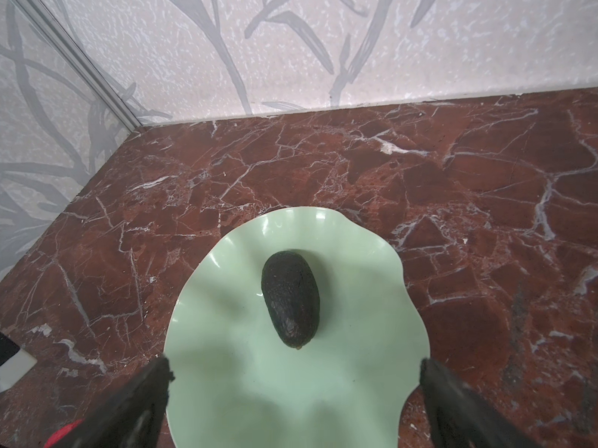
How far does the camera sit from the avocado at x=290, y=302? Reply in plain English.
=> Estimated at 232 mm.
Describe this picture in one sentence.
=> A dark avocado-like fruit sits in a pale green dish with a wavy edge, on a dark red marbled surface next to a patterned wall.
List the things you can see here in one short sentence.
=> I can see a dark oval fruit, a pale green wavy-edged dish, a reddish-brown marbled surface, a light patterned wall, and dark gripper fingers.
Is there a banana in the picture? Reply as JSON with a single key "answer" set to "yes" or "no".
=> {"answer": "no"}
Need to know the nearer one: the spot at pixel x=452, y=145 or the bowl at x=237, y=387. Reply in plain English.
=> The bowl at x=237, y=387 is nearer.
